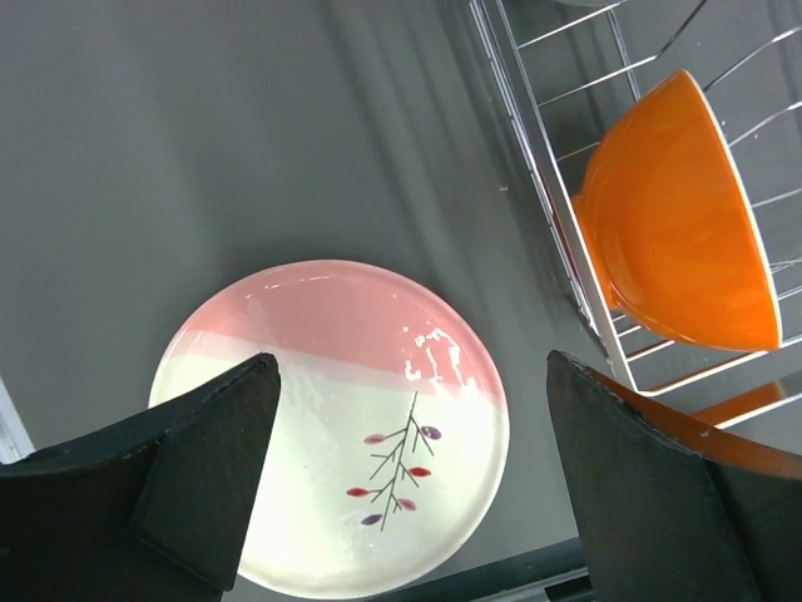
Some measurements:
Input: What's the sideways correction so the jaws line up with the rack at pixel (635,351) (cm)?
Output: 13.5 centimeters right
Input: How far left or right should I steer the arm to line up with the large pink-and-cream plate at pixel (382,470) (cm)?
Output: 1.6 centimeters left
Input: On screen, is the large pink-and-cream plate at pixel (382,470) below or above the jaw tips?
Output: below
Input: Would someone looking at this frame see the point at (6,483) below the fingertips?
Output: yes
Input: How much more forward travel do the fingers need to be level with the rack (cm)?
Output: 8.5 centimeters
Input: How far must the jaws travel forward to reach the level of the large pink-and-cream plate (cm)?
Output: 3.0 centimeters
